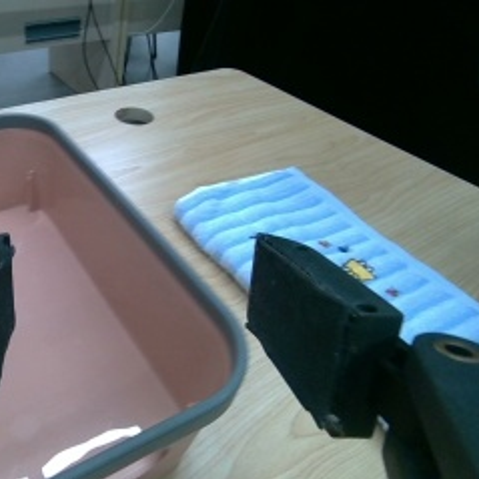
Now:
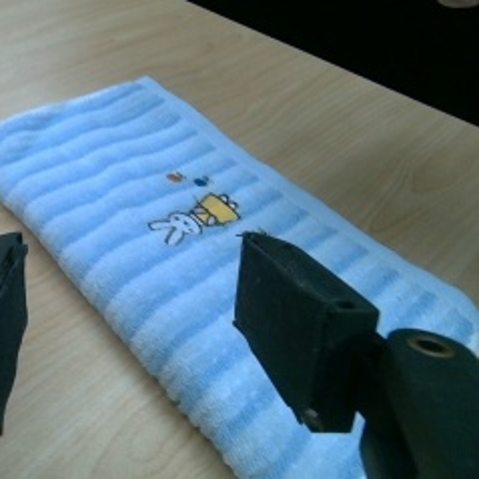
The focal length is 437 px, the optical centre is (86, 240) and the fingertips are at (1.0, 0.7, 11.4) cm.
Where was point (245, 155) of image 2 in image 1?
[374, 232]
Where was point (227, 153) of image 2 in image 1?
[360, 230]
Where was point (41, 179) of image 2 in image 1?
[231, 234]
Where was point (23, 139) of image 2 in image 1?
[212, 205]
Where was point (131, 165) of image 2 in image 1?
[292, 231]
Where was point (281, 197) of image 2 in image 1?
[406, 267]
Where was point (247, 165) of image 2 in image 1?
[377, 241]
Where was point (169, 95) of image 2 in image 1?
[311, 182]
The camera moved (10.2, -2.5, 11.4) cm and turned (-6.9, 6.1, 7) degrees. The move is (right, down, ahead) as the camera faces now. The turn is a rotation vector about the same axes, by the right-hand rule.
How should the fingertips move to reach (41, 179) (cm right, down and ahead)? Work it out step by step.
Same point in image 1: (231, 234)
Lens distortion: small
Without the rotation = (231, 234) rotated by (6.9, -6.1, -7) degrees = (177, 167)
Parallax in x = 177 - 41 = 136 px
Pixels from centre = 177 - 86 = 91 px
Depth = (focal length · move right - pixels from centre · move ahead) / parallax = (437 · 10.2 - 91 · 11.4) / 136 = (4457.4 - 1037.4) / 136 = 3420 / 136 = 25.1 cm
Right of the camera = (x - centre x) · depth / focal length = (41 - 86) · 25.1 / 437 = -2.6 cm
Down from the camera = (y - centre y) · depth / focal length = (179 - 240) · 25.1 / 437 = -3.5 cm
From the fingertips = (right, down, depth) - fingertips = (-2.6, -3.5, 25.1) - (1.0, 0.7, 11.4) = (-3.6, -4.2, 13.7) cm
Would the fingertips close on that exact spot? no
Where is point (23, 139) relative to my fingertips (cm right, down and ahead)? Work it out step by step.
Same point in image 1: (212, 205)
Lens distortion: small
Without the rotation = (212, 205) rotated by (6.9, -6.1, -7) degrees = (157, 141)
Parallax in x = 157 - 23 = 134 px
Pixels from centre = 157 - 86 = 71 px
Depth = (focal length · move right - pixels from centre · move ahead) / parallax = (437 · 10.2 - 71 · 11.4) / 134 = (4457.4 - 809.4) / 134 = 3648 / 134 = 27.2 cm
Right of the camera = (x - centre x) · depth / focal length = (23 - 86) · 27.2 / 437 = -3.9 cm
Down from the camera = (y - centre y) · depth / focal length = (139 - 240) · 27.2 / 437 = -6.3 cm
From the fingertips = (right, down, depth) - fingertips = (-3.9, -6.3, 27.2) - (1.0, 0.7, 11.4) = (-4.9, -7.0, 15.8) cm
Would the fingertips close on that exact spot? no
